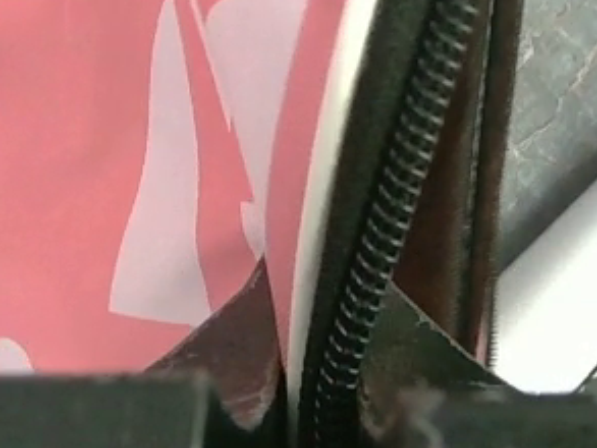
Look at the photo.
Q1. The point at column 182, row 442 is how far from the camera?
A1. 3.5cm.

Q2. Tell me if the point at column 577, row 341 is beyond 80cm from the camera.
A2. Nope.

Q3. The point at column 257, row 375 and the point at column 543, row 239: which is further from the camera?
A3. The point at column 543, row 239.

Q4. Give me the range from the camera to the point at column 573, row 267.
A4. 40.9cm.

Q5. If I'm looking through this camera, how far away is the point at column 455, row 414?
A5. 3.4cm.

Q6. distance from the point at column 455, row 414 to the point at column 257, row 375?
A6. 4.9cm.

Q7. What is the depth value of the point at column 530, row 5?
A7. 46.4cm.

